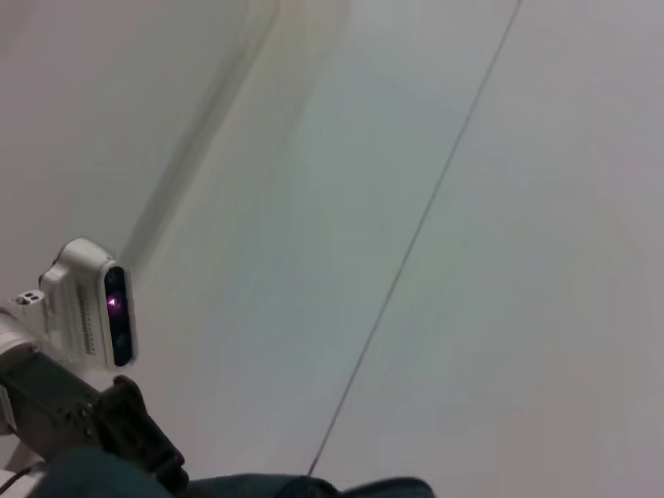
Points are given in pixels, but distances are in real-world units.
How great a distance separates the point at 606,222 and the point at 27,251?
106.4 cm

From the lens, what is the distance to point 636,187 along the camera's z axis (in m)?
0.531

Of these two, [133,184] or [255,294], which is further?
[133,184]

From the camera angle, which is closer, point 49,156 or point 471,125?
point 471,125

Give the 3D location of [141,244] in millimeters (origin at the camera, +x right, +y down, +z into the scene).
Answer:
(-385, -14, 1229)

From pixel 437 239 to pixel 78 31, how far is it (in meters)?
0.897

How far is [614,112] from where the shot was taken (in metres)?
0.575

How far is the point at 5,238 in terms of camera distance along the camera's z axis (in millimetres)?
1197

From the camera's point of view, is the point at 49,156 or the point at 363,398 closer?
the point at 363,398

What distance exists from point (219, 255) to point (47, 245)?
444 mm

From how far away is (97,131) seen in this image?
4.040 ft

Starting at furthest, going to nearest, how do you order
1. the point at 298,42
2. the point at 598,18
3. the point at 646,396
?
1. the point at 298,42
2. the point at 598,18
3. the point at 646,396

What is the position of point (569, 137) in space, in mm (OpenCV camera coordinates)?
(218, -108, 600)

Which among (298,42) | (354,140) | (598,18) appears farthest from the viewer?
(298,42)

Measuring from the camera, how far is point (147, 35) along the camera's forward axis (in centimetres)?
124.3

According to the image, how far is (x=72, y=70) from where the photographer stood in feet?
3.953

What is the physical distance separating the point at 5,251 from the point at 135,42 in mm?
472

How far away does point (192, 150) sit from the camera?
1.236m

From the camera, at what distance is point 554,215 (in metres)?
0.577

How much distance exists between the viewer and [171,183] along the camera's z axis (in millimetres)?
1256

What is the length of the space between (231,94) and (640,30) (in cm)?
77.8

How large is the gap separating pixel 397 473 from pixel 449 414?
75 mm

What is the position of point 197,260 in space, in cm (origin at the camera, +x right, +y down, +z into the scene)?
(-23.2, 1.6, 103.1)
